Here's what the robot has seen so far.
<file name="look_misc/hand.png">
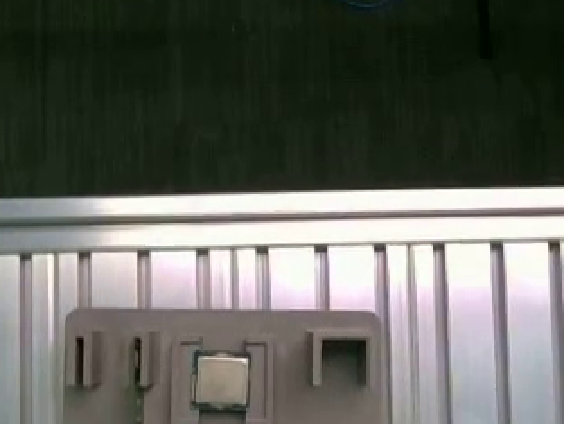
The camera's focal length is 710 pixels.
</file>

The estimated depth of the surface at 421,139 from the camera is 133 cm.
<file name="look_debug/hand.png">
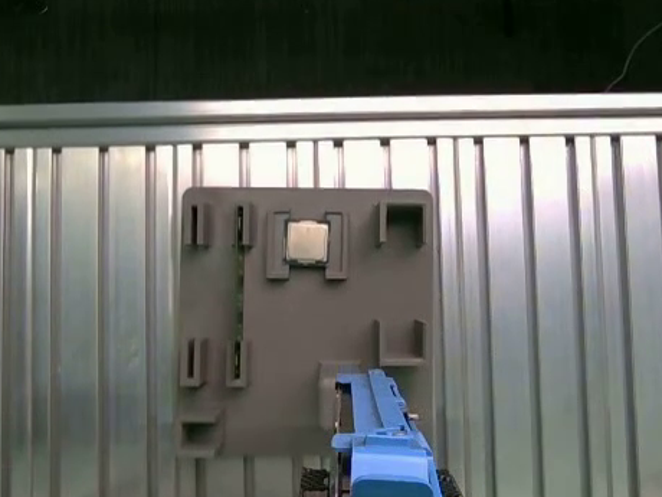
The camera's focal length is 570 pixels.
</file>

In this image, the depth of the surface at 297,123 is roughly 48 cm.
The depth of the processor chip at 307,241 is 45 cm.
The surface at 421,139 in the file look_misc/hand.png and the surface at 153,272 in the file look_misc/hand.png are 94 cm apart.
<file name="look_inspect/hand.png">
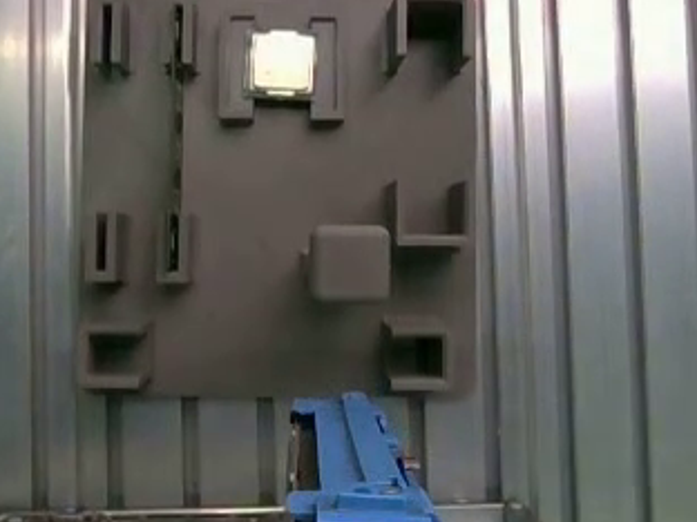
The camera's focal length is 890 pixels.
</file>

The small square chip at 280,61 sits 45 cm from the camera.
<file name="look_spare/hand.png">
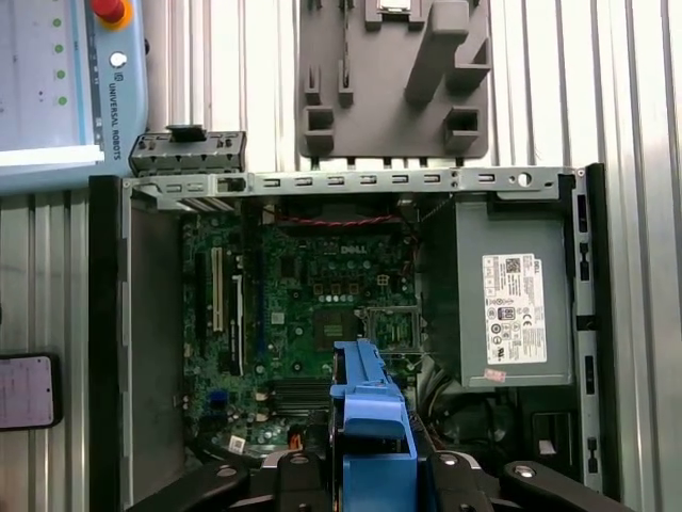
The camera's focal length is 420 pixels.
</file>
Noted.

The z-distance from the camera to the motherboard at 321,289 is 43 cm.
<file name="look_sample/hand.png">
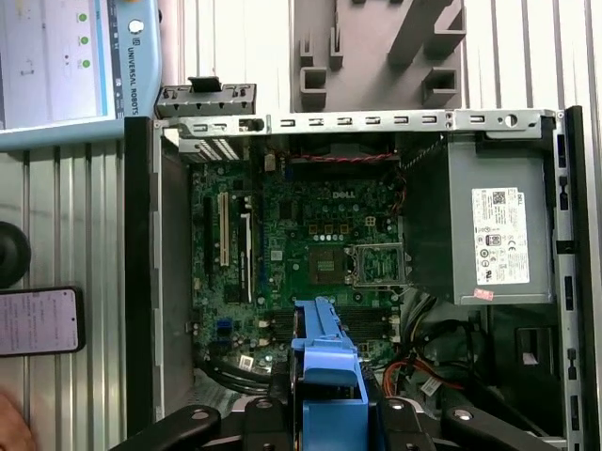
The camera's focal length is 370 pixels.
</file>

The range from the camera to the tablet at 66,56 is 44 cm.
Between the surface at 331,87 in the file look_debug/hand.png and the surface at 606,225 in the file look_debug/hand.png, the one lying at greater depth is the surface at 331,87 in the file look_debug/hand.png.
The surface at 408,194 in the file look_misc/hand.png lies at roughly 48 cm from the camera.
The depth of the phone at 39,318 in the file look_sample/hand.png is 44 cm.
